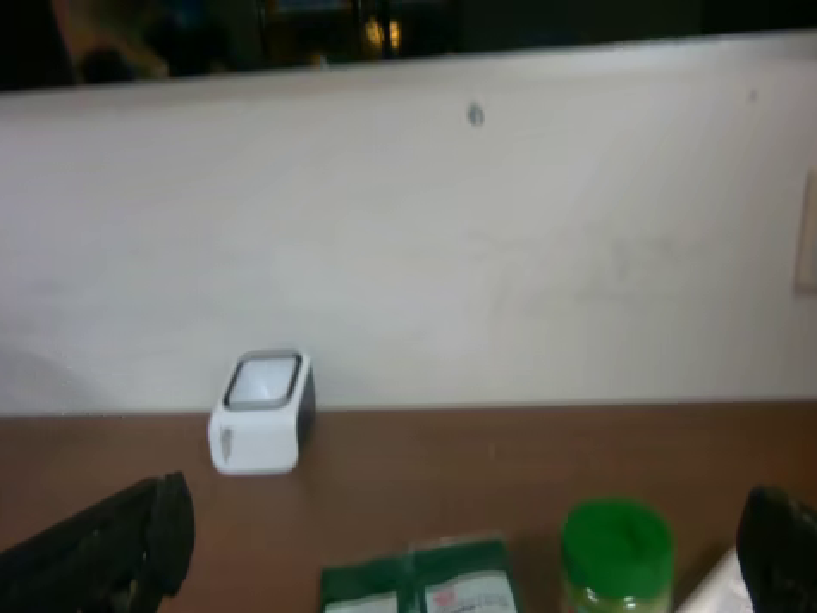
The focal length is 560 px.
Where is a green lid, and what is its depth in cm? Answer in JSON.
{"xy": [616, 534], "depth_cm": 33.4}
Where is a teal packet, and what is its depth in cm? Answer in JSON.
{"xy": [448, 582], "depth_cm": 39.8}
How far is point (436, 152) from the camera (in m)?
0.60
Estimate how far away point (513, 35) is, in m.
0.56
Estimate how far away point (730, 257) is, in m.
0.61
